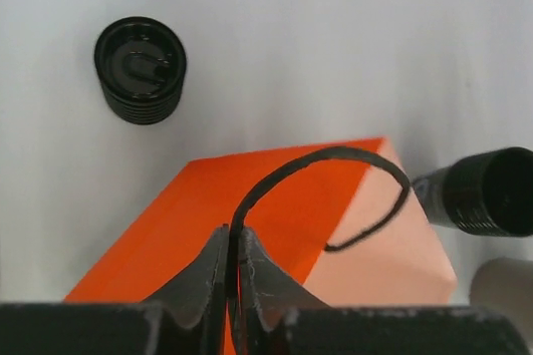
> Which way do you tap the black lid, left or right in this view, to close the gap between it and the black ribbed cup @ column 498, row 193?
right
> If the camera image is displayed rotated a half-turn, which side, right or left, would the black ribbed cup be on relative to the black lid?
left
